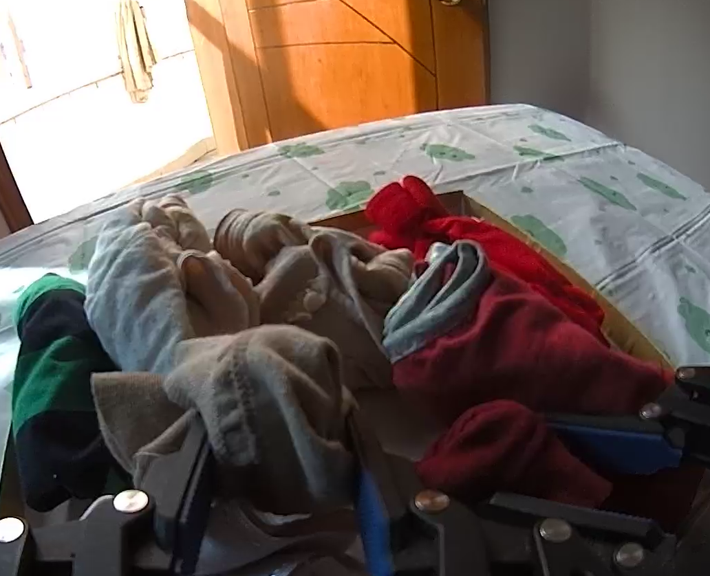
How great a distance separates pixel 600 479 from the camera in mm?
105

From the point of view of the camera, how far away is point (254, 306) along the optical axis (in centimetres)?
16.9

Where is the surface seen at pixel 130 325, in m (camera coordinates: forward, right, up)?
(0.143, -0.085, -0.014)

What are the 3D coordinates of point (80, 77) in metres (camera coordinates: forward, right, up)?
(1.976, -1.631, 1.378)

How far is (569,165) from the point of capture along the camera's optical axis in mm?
429

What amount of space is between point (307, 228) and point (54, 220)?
38.2cm

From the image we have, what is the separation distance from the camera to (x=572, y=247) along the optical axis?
0.966 ft

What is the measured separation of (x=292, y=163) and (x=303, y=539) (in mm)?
405

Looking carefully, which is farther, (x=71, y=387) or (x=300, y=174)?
(x=300, y=174)

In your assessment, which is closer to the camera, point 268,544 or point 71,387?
point 268,544

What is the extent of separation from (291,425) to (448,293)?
0.276 ft

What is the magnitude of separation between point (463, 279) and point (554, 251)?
179 millimetres

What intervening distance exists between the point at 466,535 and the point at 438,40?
3.101 ft

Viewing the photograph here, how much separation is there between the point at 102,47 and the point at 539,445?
295.1cm

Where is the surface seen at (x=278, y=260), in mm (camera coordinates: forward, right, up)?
(189, -35, 13)

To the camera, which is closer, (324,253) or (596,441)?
(596,441)

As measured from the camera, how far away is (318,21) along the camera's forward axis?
90.5 centimetres

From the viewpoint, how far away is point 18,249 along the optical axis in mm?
350

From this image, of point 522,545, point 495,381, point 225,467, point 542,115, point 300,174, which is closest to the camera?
point 522,545

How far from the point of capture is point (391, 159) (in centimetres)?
44.1

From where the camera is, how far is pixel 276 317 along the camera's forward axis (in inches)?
6.96

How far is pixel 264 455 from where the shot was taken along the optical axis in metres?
0.089

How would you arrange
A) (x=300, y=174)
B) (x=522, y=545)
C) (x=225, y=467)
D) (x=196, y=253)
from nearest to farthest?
(x=522, y=545)
(x=225, y=467)
(x=196, y=253)
(x=300, y=174)
